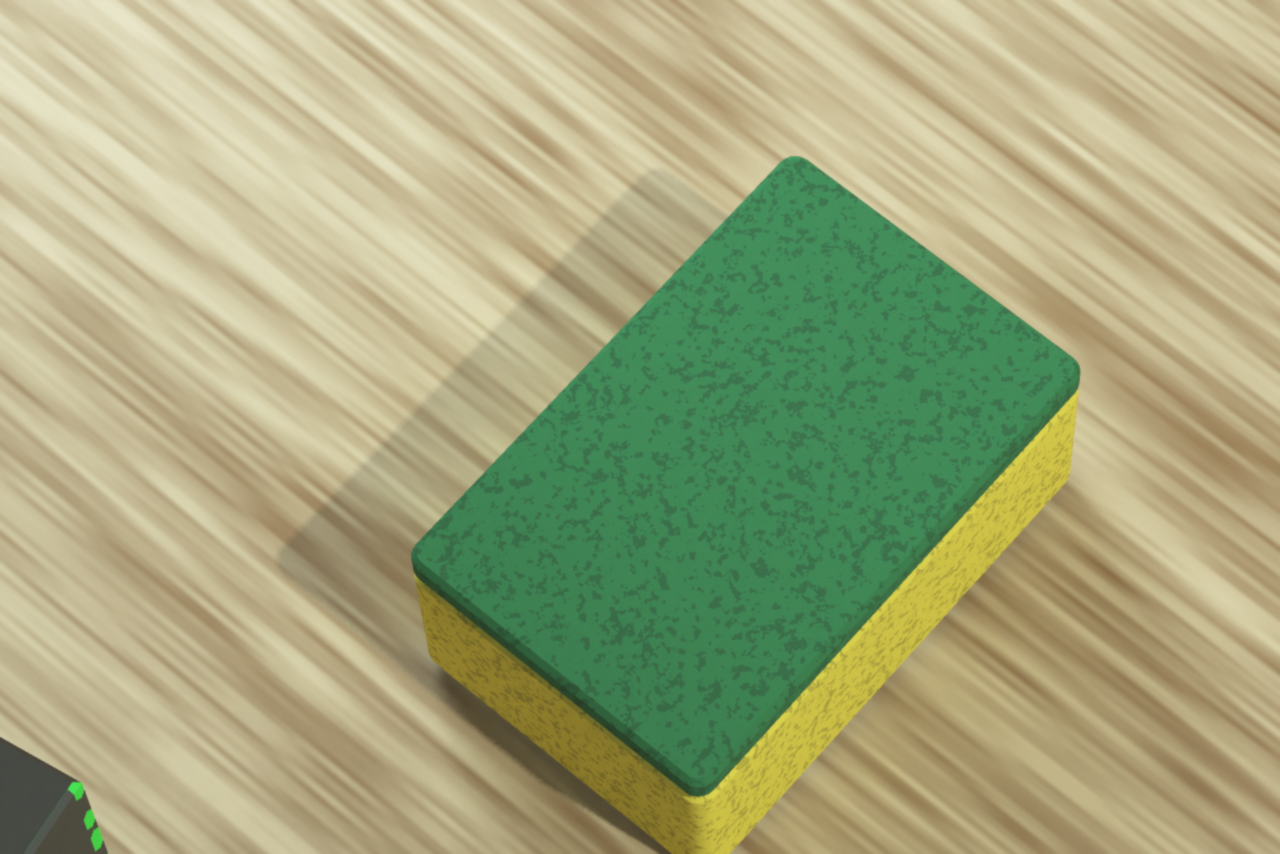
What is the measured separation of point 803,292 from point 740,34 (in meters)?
0.081

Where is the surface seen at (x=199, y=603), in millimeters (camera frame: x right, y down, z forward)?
(-71, 29, 819)

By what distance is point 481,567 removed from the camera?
2.546 feet

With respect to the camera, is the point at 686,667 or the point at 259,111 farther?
the point at 259,111

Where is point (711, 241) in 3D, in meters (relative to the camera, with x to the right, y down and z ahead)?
(0.011, -0.029, 0.798)

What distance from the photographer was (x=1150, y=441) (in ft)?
2.709

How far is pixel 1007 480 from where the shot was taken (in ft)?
2.594

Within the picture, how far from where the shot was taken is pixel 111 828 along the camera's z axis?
2.636 ft

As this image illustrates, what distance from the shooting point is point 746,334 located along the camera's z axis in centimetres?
79.1

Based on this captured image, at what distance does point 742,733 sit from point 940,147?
132mm

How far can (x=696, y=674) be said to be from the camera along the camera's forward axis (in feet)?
2.518

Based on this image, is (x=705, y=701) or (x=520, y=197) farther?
(x=520, y=197)

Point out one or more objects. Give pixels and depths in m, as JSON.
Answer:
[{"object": "sponge", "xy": [747, 510], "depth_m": 0.779}]

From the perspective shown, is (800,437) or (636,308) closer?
(800,437)

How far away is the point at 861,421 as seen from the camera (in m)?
0.784

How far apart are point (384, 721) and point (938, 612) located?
0.296ft

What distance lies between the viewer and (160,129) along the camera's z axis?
0.856 metres

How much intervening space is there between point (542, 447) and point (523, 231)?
0.071 metres
